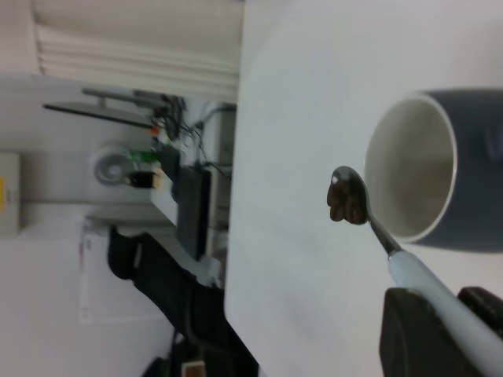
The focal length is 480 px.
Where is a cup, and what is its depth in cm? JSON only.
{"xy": [434, 156], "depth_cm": 26.6}
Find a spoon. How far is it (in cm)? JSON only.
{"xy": [464, 326], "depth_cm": 11.4}
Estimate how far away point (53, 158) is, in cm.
234.0
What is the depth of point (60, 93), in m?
2.287
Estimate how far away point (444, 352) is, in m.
0.094
